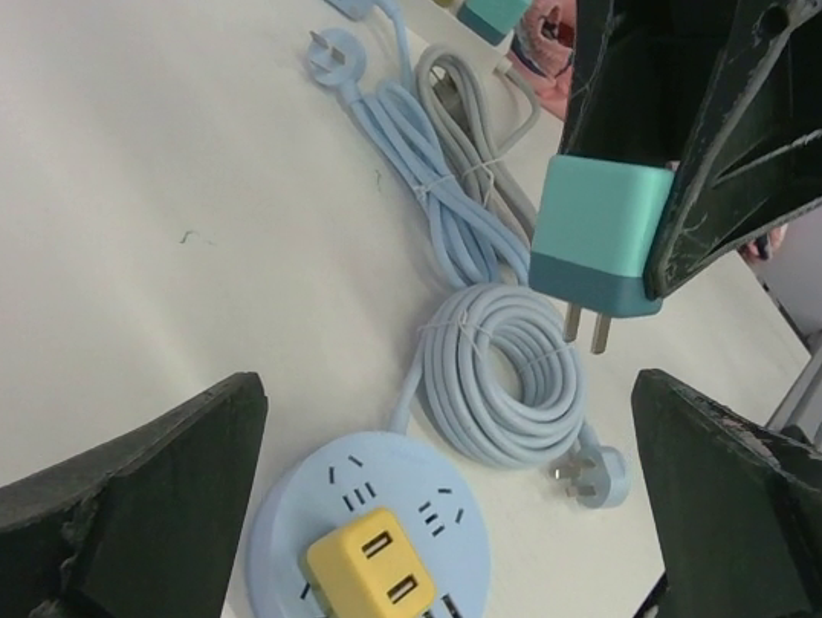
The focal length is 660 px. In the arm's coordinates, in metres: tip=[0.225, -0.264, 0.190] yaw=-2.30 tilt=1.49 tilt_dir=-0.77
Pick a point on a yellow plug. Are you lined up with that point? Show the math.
Yellow plug: at (362, 566)
Spot straight below the gripper: (223, 555)
Error right in the image ~ 0.031 m
Error up in the image ~ -0.014 m
Image right, in the arm's axes = (cos(yaw), sin(yaw)) = (cos(-2.30), sin(-2.30)) = (-0.666, -0.746)
Image up, in the arm's axes = (-sin(yaw), cos(yaw)) = (0.746, -0.666)
Move = error right * image right + error up * image up = 0.031 * (-0.666, -0.746) + (-0.014) * (0.746, -0.666) = (-0.031, -0.014) m
Goal = tip + move = (0.225, -0.264) + (-0.031, -0.014) = (0.194, -0.278) m
Length of the move = sqrt((-0.031)**2 + (-0.014)**2) = 0.034 m
Lined up (within 0.02 m)? 0.034 >= 0.02, so no
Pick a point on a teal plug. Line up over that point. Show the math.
Teal plug: at (605, 196)
Spot straight below the gripper: (223, 555)
Error right in the image ~ 0.044 m
Error up in the image ~ 0.068 m
Image right, in the arm's axes = (cos(yaw), sin(yaw)) = (cos(-2.30), sin(-2.30)) = (-0.666, -0.746)
Image up, in the arm's axes = (-sin(yaw), cos(yaw)) = (0.746, -0.666)
Move = error right * image right + error up * image up = 0.044 * (-0.666, -0.746) + 0.068 * (0.746, -0.666) = (0.021, -0.078) m
Goal = tip + move = (0.225, -0.264) + (0.021, -0.078) = (0.246, -0.342) m
Length of the move = sqrt(0.021**2 + (-0.078)**2) = 0.081 m
Lined up already (within 0.02 m)? 0.081 >= 0.02, so no
